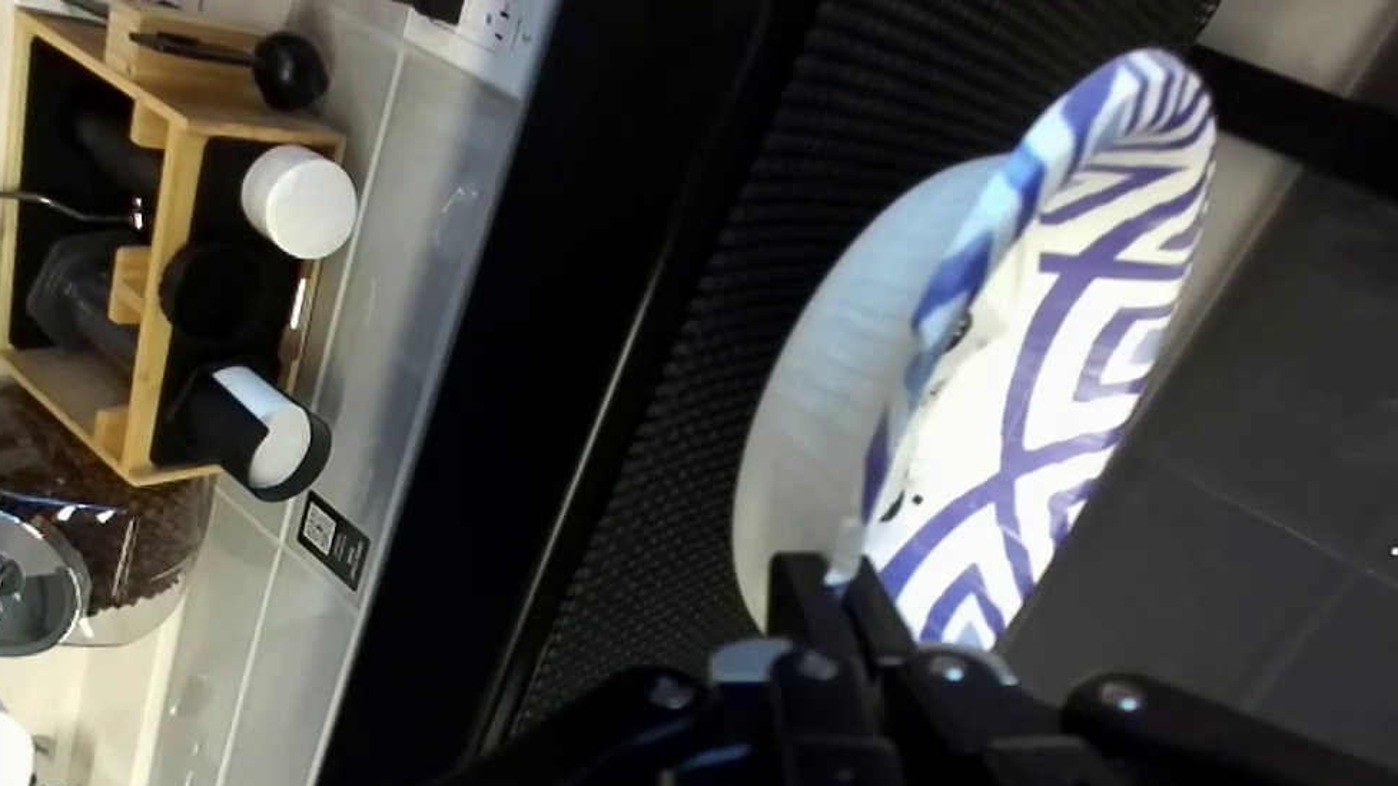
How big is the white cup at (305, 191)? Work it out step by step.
Actual span ≈ 6.2 cm
Edges: (272, 241), (326, 160)
Apparent span = √((326 − 272)² + (241 − 160)²) = 97 px
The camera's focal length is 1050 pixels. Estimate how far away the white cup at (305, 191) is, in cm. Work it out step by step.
Distance = focal length × actual span ÷ apparent span = 1050 × 6.2 ÷ 97 = 67.1 cm
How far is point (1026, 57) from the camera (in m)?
0.303
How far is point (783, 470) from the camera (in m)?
0.174
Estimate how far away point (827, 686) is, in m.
0.124
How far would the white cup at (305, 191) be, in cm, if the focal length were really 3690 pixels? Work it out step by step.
Distance = focal length × actual span ÷ apparent span = 3690 × 6.2 ÷ 97 = 235.9 cm
